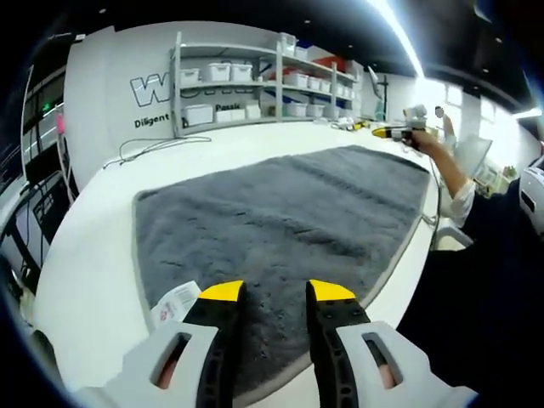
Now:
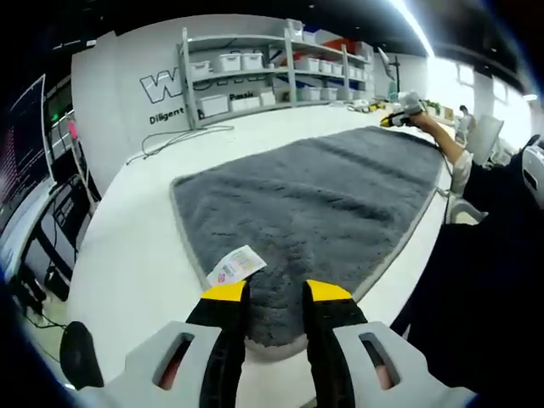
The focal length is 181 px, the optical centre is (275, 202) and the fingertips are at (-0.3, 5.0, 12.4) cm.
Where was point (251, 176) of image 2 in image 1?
[213, 197]
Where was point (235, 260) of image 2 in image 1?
[178, 298]
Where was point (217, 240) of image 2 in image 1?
[164, 272]
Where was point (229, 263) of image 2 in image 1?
[172, 301]
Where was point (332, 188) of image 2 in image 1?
[301, 216]
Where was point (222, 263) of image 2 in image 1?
[165, 298]
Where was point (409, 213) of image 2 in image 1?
[389, 248]
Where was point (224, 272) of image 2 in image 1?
[166, 309]
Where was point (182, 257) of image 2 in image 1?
[131, 285]
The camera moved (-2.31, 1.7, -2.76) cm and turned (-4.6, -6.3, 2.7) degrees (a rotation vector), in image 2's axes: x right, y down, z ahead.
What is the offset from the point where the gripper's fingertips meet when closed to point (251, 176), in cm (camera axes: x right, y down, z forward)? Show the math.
Same point in image 1: (213, 197)
Lens distortion: too large to triangulate
Depth ≈ 29.7 cm
Right of the camera ≈ -4.1 cm
Down from the camera ≈ -4.4 cm
Offset = (right, down, depth) − fingertips = (-4.1, -4.4, 29.7) − (-0.3, 5.0, 12.4) = (-3.8, -9.4, 17.3) cm
Between the fingers? no
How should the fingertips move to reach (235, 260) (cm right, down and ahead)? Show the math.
Same point in image 1: (178, 298)
Lens distortion: too large to triangulate
Depth ≈ 15.0 cm
Right of the camera ≈ -3.5 cm
Down from the camera ≈ 5.1 cm
Offset = (right, down, depth) − fingertips = (-3.5, 5.1, 15.0) − (-0.3, 5.0, 12.4) = (-3.2, 0.1, 2.6) cm
Between the fingers? no
